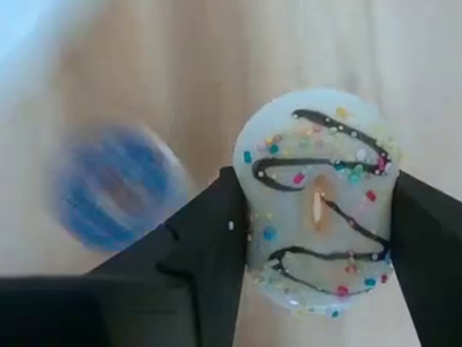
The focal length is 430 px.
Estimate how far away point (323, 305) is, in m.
0.098
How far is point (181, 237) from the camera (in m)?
0.070
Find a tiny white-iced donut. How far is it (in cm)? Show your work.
Position in the image: (315, 149)
Endpoints: (305, 311), (321, 89)
Span in pixels = √((321 − 305)² + (311 − 89)²) = 223 px
True span ≈ 5.1 cm
Distance = focal length × true span / span in pixels = 430 × 5.1 / 223 = 9.8 cm
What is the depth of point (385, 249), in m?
0.097
